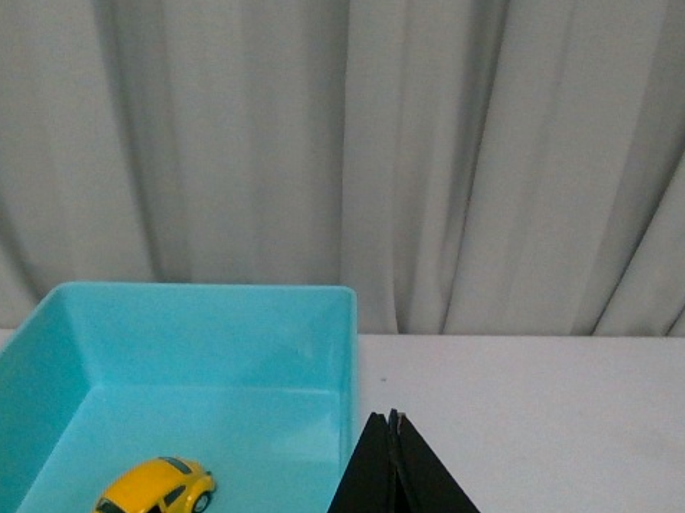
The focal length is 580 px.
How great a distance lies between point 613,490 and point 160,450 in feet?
1.107

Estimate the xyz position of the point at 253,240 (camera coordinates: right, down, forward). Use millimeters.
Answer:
(-78, -13, 508)

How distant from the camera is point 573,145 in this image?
458 mm

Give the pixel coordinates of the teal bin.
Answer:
(212, 309)

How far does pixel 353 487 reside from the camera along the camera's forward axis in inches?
2.98

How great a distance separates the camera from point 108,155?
46.4 cm

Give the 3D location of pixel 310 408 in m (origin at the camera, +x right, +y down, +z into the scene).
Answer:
(-0.027, 0.125, 0.464)

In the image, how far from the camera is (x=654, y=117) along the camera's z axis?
467 millimetres

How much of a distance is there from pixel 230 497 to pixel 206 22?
33.6cm

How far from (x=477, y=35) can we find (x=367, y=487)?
42.0 centimetres

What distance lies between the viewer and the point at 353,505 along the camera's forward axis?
0.072 m

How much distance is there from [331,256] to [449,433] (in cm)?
18.4

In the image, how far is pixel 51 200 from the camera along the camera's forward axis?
1.636ft

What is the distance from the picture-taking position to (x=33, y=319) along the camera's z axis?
1.327ft

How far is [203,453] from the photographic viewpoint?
0.419m

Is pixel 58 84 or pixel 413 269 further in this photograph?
pixel 413 269

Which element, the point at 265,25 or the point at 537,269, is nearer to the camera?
the point at 265,25

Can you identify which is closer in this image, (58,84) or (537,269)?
(58,84)
